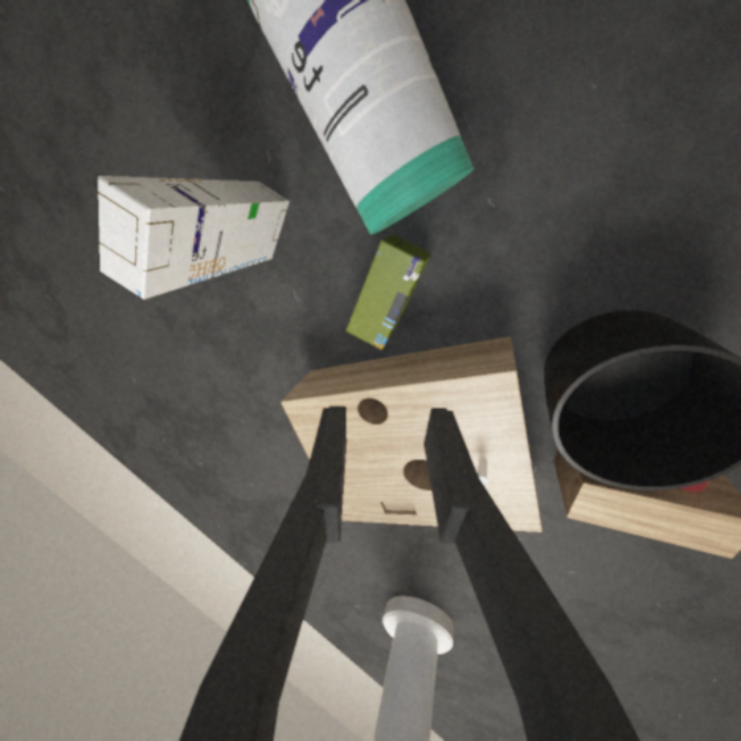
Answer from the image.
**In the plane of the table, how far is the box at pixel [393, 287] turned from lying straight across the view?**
68°

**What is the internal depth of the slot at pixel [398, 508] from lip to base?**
0.4 cm

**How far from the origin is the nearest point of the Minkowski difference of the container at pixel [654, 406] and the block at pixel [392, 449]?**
1.3 cm

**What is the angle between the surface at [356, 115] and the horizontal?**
6°

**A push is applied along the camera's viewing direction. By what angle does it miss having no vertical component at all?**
56°

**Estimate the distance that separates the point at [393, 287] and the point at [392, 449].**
11.2 cm

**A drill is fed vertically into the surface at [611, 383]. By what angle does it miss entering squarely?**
0°

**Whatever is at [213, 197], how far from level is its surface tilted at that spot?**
90°

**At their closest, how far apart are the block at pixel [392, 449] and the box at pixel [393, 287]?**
1.8 cm

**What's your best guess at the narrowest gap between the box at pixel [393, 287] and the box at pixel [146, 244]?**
7.5 cm

